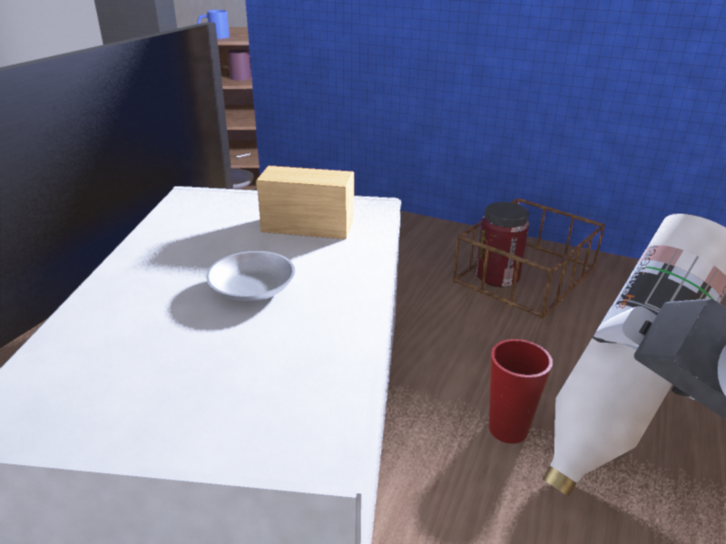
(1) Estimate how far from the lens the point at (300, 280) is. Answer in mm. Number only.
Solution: 626
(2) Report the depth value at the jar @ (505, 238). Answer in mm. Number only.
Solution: 937
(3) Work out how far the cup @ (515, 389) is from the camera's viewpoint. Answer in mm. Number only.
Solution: 647
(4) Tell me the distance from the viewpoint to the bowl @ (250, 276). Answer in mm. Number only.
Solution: 625
